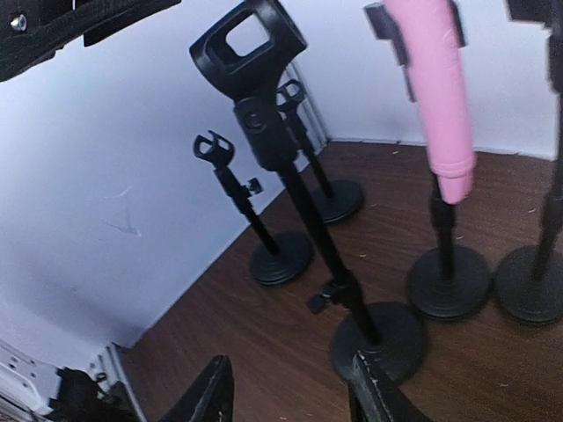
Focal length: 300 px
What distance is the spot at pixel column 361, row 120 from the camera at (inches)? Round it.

About 27 in.

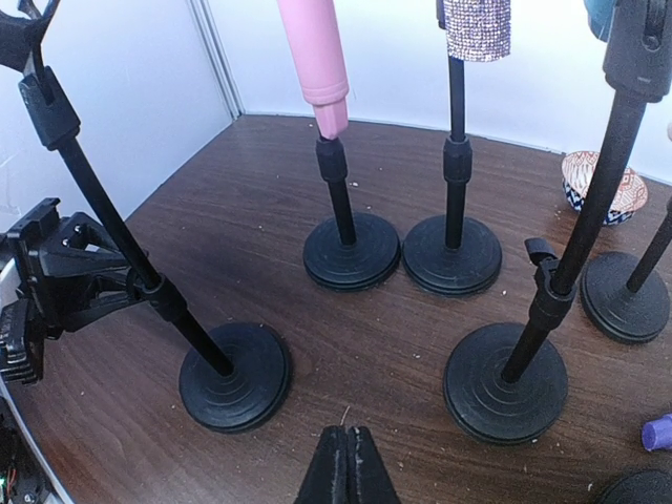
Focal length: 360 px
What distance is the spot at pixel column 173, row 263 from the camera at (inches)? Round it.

About 18 in.

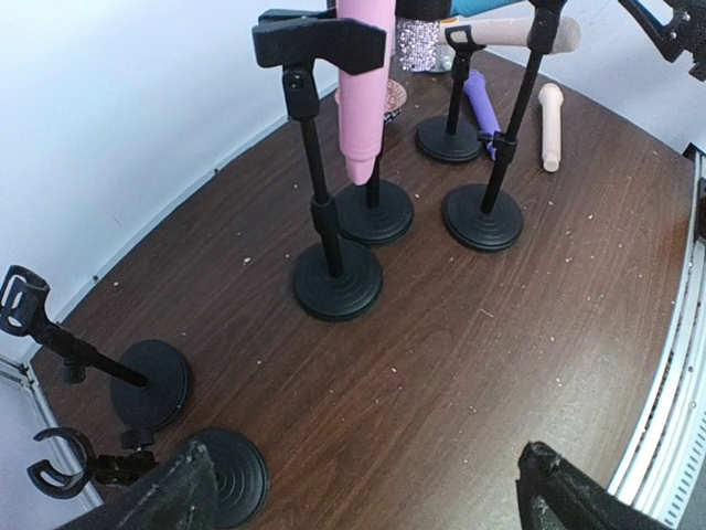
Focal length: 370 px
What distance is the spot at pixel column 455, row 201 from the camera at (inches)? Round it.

About 19 in.

